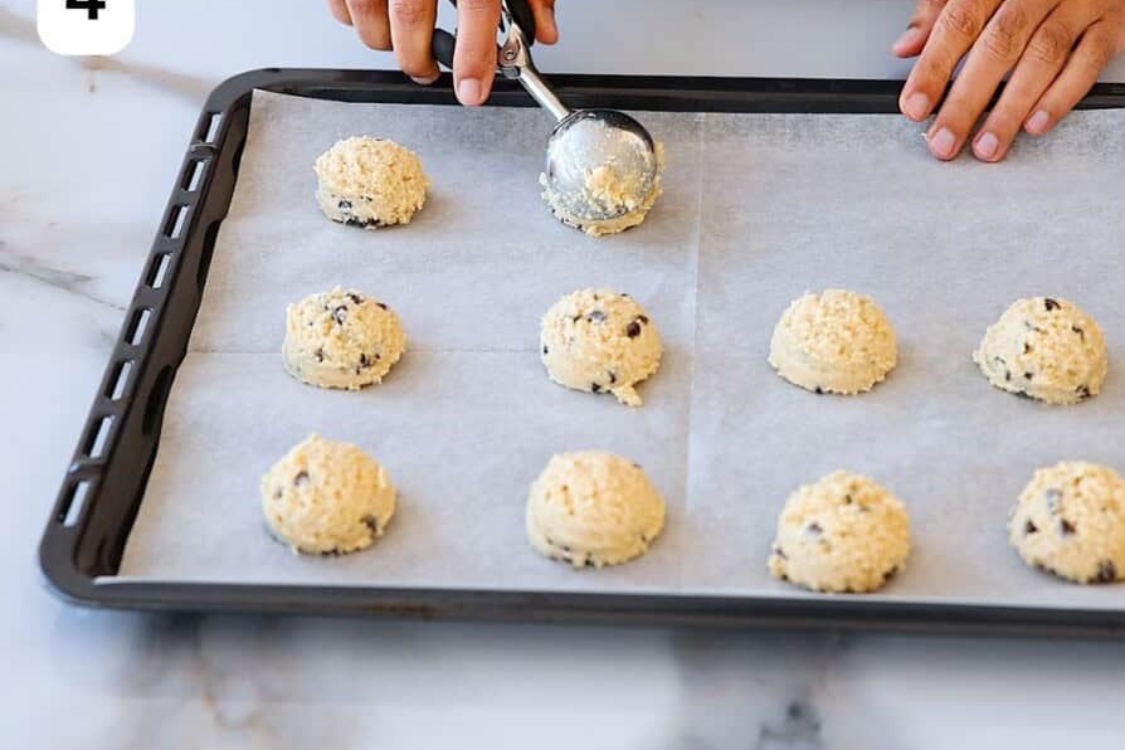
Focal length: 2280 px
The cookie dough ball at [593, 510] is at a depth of eighty-two centimetres.
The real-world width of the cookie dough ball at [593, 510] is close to five centimetres.
